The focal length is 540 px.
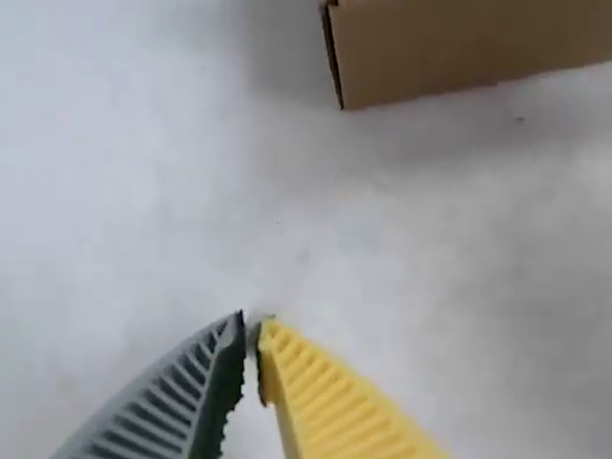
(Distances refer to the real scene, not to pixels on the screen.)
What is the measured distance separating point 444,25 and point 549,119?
0.059 metres

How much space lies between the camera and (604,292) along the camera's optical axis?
167 mm

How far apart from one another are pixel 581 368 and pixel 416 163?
86 millimetres

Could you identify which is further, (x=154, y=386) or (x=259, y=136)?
(x=259, y=136)

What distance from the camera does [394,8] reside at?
0.526 feet

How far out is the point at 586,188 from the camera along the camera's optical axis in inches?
7.24

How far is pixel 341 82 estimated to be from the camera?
0.187m

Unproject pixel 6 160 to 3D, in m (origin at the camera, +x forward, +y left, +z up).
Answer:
(0.236, 0.133, 0.031)

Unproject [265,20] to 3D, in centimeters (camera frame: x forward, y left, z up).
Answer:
(24.8, 1.9, 9.5)

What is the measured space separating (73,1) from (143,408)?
25.2 centimetres

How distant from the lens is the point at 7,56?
26.8cm

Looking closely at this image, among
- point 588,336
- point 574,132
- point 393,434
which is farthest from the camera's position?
point 574,132

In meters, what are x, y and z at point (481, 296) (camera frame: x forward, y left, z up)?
(0.173, -0.056, -0.021)

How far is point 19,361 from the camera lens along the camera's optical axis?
189 millimetres

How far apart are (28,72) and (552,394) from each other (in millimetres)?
262

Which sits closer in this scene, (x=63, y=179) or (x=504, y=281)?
(x=504, y=281)

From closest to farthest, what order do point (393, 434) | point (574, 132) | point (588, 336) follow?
point (393, 434) < point (588, 336) < point (574, 132)

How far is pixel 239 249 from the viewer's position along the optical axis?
7.70 inches

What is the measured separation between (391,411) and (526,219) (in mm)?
108

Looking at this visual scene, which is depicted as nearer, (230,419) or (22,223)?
(230,419)

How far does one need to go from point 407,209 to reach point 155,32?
0.152 metres

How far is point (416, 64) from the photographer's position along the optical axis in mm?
183

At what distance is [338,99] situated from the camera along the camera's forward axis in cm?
21.9
